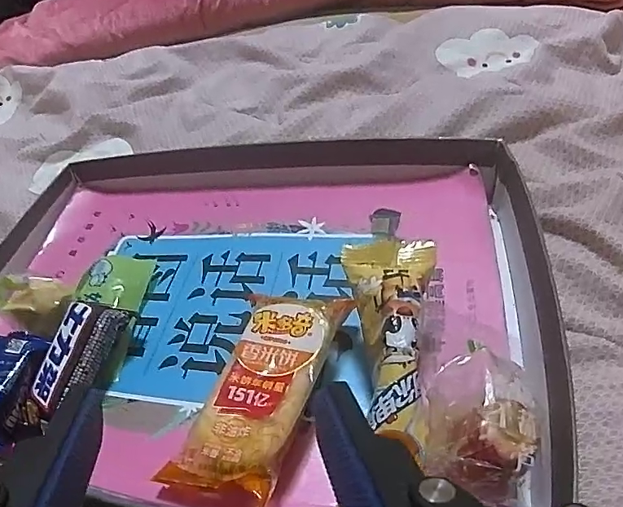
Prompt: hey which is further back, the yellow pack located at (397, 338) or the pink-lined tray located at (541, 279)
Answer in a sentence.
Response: The pink-lined tray is the more distant one.

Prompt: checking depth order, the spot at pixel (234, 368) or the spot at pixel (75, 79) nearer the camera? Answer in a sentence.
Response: That's the spot at pixel (234, 368).

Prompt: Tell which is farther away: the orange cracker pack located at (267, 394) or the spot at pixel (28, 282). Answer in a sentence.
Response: The spot at pixel (28, 282) is farther.

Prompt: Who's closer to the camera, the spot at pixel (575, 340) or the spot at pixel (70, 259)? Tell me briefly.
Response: The spot at pixel (575, 340), by the look of it.

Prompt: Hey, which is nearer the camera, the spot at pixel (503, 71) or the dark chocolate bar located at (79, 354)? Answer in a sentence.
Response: I'd say the dark chocolate bar located at (79, 354).

